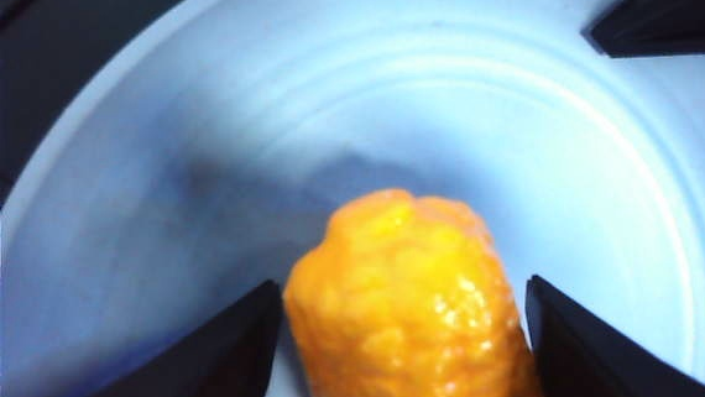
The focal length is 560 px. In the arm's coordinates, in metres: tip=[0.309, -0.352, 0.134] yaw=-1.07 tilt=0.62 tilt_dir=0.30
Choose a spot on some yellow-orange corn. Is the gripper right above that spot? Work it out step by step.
Yellow-orange corn: pixel (414, 338)
Where the gripper would land: (409, 294)
Gap right in the picture ≈ -0.002 m
Gap up in the picture ≈ -0.008 m
Picture right, in the arm's axes = (cos(yaw), sin(yaw)) = (cos(-1.07), sin(-1.07)) = (0.480, -0.877)
Picture up, in the arm's axes = (-sin(yaw), cos(yaw)) = (0.877, 0.480)
Move = gap right × picture right + gap up × picture up = -0.002 × (0.480, -0.877) + (-0.008) × (0.877, 0.480) = (-0.008, -0.002) m
Target = tip + move = (0.309, -0.352) + (-0.008, -0.002) = (0.301, -0.354) m
Distance to move = √((-0.008)² + (-0.002)²) = 0.008 m
Lined up (within 0.02 m)? 0.008 < 0.02, so yes
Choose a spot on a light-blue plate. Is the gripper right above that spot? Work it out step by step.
Light-blue plate: pixel (495, 84)
Where the gripper would land: (409, 294)
Gap right in the picture ≈ 0.025 m
Gap up in the picture ≈ 0.055 m
Picture right, in the arm's axes = (cos(yaw), sin(yaw)) = (cos(-1.07), sin(-1.07)) = (0.480, -0.877)
Picture up, in the arm's axes = (-sin(yaw), cos(yaw)) = (0.877, 0.480)
Move = gap right × picture right + gap up × picture up = 0.025 × (0.480, -0.877) + 0.055 × (0.877, 0.480) = (0.060, 0.004) m
Target = tip + move = (0.309, -0.352) + (0.060, 0.004) = (0.369, -0.348) m
Distance to move = √(0.060² + 0.004²) = 0.060 m
Lined up (within 0.02 m)? 0.060 ≥ 0.02, so no
